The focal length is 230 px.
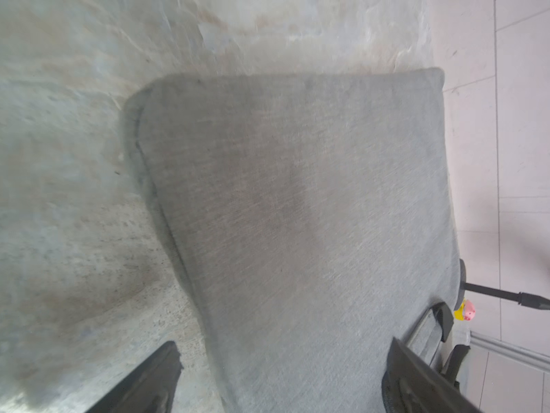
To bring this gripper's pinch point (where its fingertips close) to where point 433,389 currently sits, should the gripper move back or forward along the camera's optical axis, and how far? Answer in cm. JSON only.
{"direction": "back", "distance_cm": 3.1}

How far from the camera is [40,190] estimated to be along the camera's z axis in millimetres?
91

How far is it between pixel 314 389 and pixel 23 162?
0.185 m

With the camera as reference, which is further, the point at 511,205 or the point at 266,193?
the point at 511,205

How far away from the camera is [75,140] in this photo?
0.097m

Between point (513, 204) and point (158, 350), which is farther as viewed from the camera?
point (513, 204)

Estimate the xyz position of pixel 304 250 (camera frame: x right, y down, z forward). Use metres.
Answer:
(0.019, 0.027, 0.146)

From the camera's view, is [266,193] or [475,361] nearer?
[266,193]

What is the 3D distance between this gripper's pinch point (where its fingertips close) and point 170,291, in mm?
65

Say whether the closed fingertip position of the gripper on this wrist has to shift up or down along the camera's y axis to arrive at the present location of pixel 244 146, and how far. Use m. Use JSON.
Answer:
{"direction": "up", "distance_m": 0.084}

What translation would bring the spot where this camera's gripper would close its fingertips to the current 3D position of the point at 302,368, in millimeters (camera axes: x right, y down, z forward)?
(13, 45, 52)

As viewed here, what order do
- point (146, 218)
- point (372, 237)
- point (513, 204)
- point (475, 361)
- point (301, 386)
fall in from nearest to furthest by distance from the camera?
point (146, 218) < point (301, 386) < point (372, 237) < point (513, 204) < point (475, 361)

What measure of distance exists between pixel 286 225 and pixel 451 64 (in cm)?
44.0

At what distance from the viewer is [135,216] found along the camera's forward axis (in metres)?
0.110

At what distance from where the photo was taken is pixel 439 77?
1.091 ft

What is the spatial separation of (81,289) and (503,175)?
62.3 cm

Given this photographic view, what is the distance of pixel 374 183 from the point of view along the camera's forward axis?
0.195 meters

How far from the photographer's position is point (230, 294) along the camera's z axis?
128mm

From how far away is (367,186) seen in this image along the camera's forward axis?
188 mm

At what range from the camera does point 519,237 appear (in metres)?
0.473

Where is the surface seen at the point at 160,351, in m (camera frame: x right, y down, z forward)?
(-0.042, 0.050, 0.086)

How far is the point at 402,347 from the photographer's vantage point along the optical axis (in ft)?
0.267

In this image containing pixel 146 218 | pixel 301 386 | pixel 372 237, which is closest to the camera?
pixel 146 218

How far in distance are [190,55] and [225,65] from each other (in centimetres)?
1.9

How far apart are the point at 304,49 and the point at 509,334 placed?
0.975 metres

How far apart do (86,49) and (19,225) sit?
0.069 m

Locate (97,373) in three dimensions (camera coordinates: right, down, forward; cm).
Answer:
(-7.7, 6.8, 10.3)
